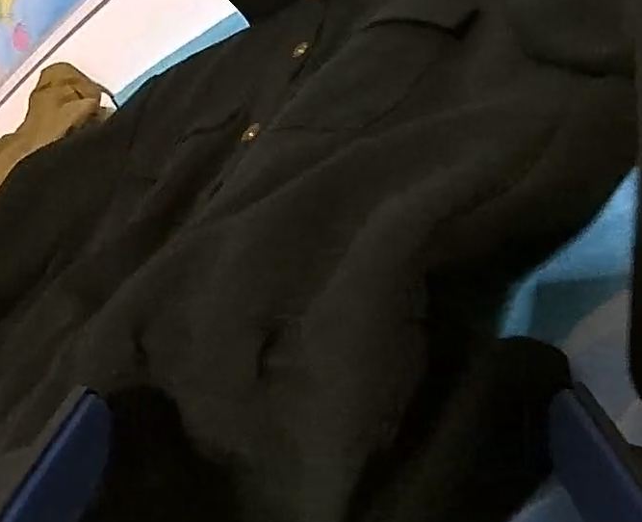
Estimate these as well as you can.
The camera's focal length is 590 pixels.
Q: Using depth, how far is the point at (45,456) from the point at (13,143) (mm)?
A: 563 mm
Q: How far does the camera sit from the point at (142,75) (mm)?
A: 607 mm
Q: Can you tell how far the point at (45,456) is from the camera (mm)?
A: 88 mm
